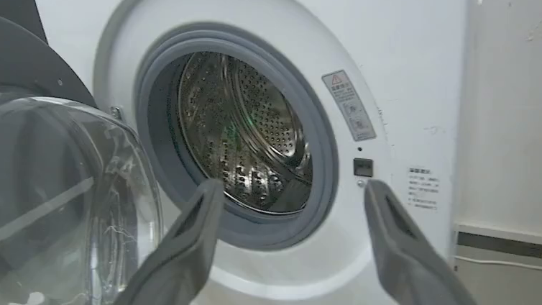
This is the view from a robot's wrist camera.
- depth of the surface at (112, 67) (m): 0.555
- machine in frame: yes
